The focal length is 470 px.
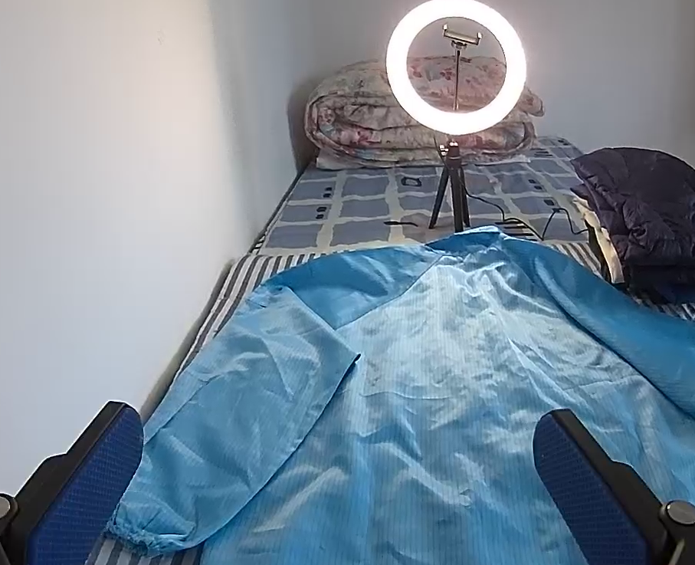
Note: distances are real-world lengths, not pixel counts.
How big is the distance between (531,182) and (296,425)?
1121 mm

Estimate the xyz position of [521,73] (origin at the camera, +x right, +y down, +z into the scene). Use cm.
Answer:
(35.3, -41.8, 84.2)

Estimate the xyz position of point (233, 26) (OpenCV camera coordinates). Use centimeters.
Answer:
(-25.8, -58.7, 94.9)

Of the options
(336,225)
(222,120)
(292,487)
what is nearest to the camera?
(292,487)

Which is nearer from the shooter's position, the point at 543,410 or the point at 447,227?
the point at 543,410

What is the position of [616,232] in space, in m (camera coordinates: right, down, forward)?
(0.442, -0.081, 0.686)

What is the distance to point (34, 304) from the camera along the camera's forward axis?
0.395m

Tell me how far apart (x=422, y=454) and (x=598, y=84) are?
199.4cm

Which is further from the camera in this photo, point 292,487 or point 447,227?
point 447,227

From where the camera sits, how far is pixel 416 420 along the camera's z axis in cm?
53.5

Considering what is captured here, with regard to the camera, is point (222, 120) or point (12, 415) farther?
point (222, 120)

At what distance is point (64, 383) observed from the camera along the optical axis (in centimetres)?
43.6

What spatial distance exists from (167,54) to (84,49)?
236mm

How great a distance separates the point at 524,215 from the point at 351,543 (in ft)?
3.088

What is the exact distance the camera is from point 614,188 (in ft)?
2.438

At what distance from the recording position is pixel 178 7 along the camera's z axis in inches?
26.97

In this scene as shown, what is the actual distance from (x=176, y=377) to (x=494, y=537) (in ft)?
1.557

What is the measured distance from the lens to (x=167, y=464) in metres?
0.494

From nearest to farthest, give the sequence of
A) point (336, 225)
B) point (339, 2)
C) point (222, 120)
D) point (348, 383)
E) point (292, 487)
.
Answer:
point (292, 487), point (348, 383), point (222, 120), point (336, 225), point (339, 2)

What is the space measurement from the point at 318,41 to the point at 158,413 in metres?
1.723

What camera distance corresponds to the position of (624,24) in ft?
5.349

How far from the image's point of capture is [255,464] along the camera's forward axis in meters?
0.496

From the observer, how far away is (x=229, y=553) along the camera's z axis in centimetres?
39.4
